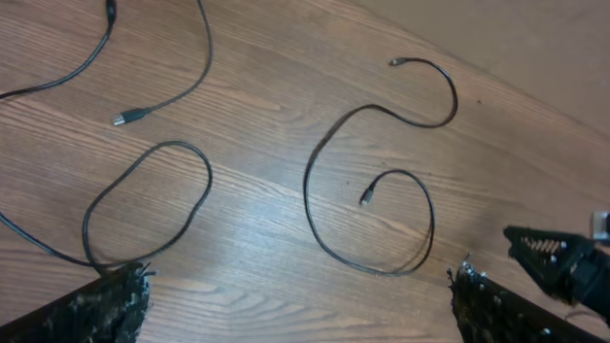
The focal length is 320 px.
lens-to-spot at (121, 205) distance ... 40.7 centimeters.
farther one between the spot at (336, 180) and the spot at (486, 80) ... The spot at (486, 80).
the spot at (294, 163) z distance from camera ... 49.7 centimeters.
